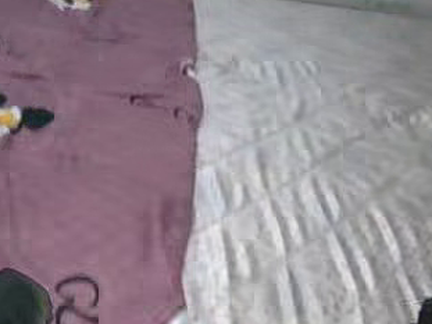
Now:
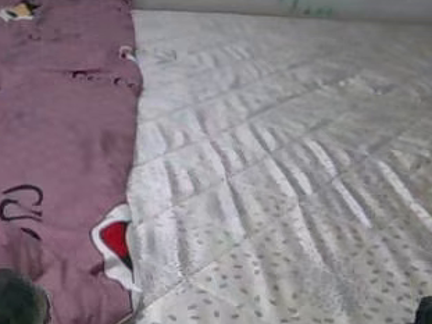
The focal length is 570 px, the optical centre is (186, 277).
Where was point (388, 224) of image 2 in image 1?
out of view
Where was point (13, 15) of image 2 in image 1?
[68, 2]
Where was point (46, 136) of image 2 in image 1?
[103, 199]
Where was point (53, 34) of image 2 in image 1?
[111, 32]
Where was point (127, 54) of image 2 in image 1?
[188, 70]
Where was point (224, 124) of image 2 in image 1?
[286, 175]
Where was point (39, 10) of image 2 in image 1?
out of view
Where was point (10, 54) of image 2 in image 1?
[65, 64]
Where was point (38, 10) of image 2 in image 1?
out of view
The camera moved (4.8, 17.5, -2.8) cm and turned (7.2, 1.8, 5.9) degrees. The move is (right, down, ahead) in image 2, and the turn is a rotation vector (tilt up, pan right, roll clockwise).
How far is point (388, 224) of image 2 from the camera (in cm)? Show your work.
Same point in image 1: out of view, so can't triangulate
Depth ≈ 63.7 cm
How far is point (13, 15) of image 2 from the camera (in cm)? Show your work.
Same point in image 1: (68, 2)
Lens distortion: small
With the camera's turn undone = (68, 2) rotated by (-7.2, -1.8, -5.9) degrees = (32, 97)
Parallax in y = 97 − 15 = 82 px
Pixels from centre = 97 − 277 = -180 px
Depth = (focal length × move down − pixels from centre × move ahead) / parallax = (570 × 17.5 − (-180) × (-2.8)) / 82 = (9975 − 504) / 82 = 9471 / 82 = 115.5 cm
